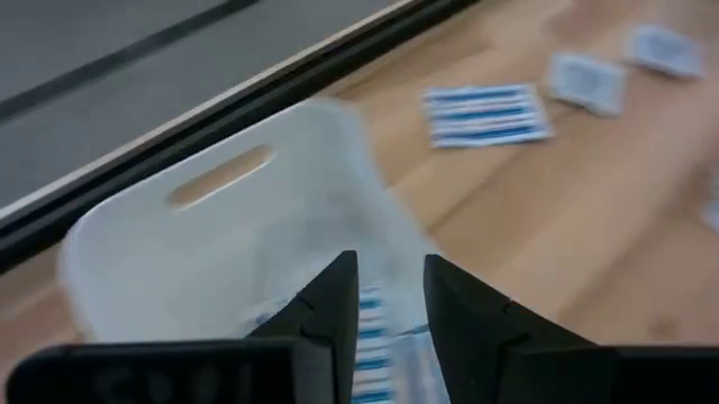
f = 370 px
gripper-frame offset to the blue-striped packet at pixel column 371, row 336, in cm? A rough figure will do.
left by 1 centimetre, down by 9 centimetres, forward by 7 centimetres
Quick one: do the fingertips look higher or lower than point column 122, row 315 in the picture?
higher
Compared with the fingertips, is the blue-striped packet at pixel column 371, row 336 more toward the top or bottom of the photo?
bottom
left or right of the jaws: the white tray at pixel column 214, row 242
left
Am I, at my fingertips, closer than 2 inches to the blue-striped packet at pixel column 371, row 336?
no
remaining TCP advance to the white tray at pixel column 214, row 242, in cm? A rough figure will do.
approximately 10 centimetres
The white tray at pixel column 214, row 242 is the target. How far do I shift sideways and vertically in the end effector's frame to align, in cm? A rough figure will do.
left by 10 centimetres, down by 4 centimetres
